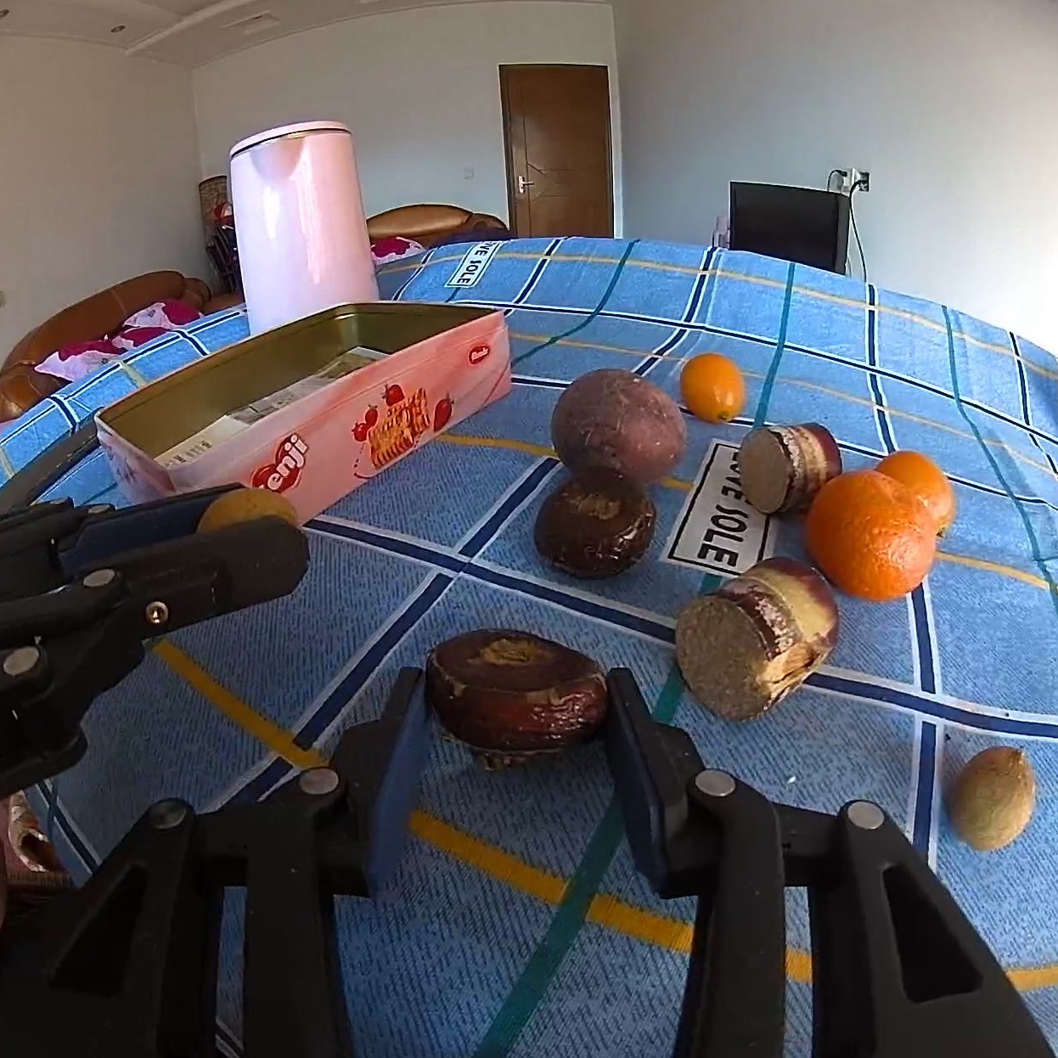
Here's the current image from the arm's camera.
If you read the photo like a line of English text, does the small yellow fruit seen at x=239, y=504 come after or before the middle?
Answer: Before
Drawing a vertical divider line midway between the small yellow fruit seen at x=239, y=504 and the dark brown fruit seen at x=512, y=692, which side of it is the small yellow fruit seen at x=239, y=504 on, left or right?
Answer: Left
